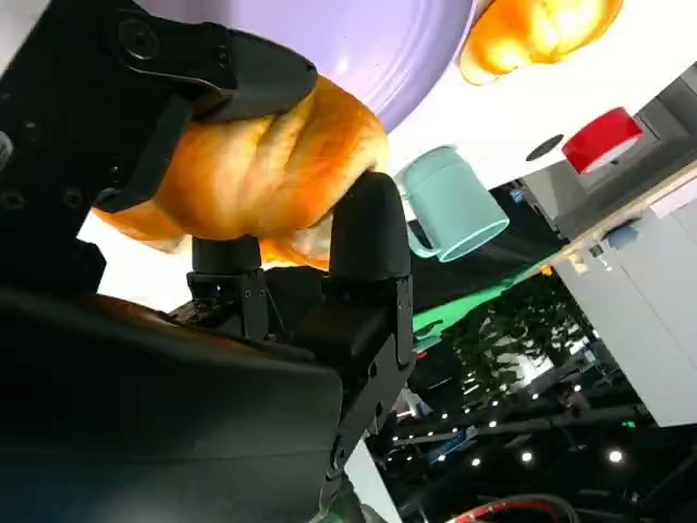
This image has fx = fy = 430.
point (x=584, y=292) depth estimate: 2.56 metres
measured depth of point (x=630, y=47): 0.43 metres
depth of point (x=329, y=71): 0.24 metres
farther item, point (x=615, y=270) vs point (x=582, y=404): Point (x=582, y=404)
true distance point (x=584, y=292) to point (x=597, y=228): 0.83 metres
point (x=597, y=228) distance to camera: 1.87 metres
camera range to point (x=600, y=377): 4.11 metres
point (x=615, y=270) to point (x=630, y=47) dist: 2.26 metres
